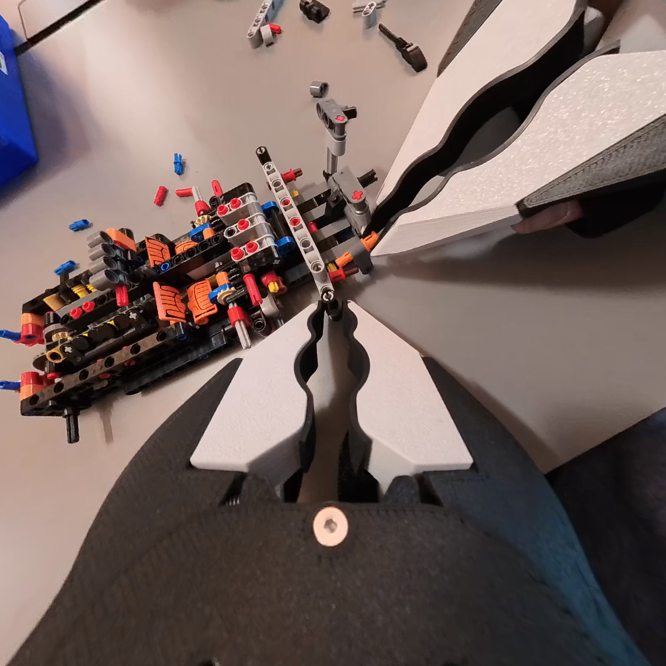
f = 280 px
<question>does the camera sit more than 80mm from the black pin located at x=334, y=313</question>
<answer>yes</answer>
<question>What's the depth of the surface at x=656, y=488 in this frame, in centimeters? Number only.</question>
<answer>10.4</answer>
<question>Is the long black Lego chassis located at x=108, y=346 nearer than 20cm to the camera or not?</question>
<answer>yes</answer>
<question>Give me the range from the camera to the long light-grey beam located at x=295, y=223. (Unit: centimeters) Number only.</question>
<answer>14.9</answer>
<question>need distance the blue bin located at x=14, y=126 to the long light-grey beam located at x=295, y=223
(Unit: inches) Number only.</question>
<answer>11.8</answer>
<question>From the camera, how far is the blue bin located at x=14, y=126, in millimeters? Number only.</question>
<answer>243</answer>
